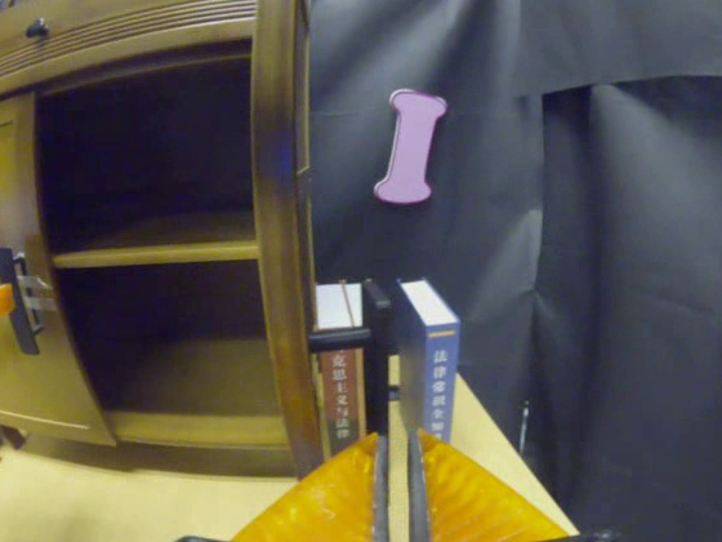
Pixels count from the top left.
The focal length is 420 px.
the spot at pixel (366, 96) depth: 93 cm
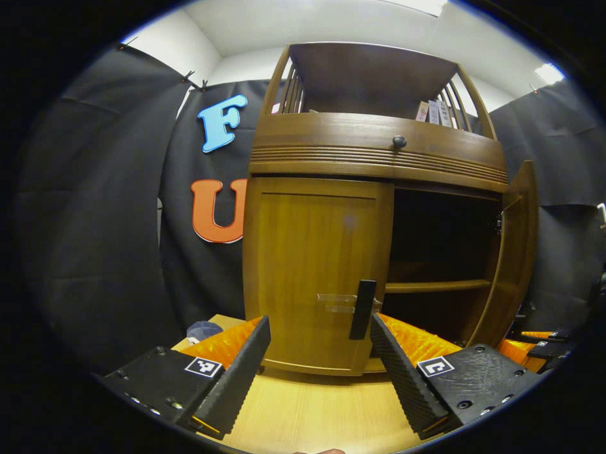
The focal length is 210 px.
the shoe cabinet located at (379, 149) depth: 32 cm
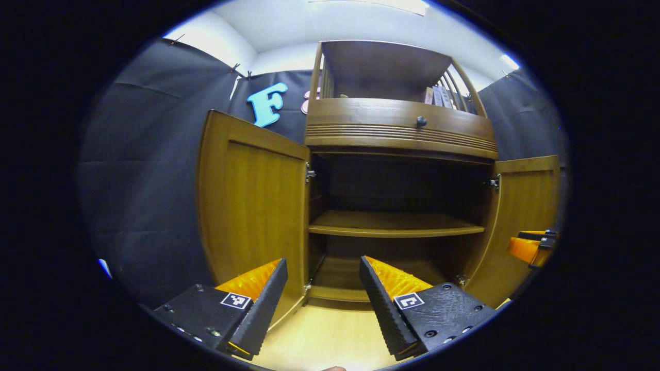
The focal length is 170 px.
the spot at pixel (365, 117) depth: 34 cm
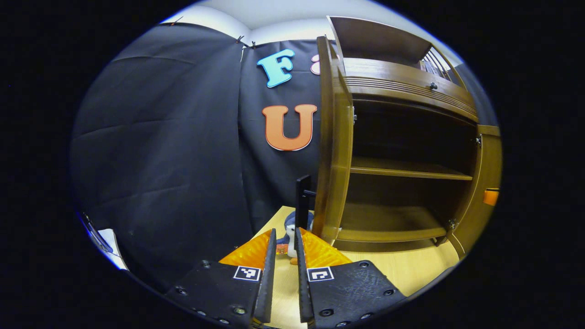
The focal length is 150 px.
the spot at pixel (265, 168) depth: 83 cm
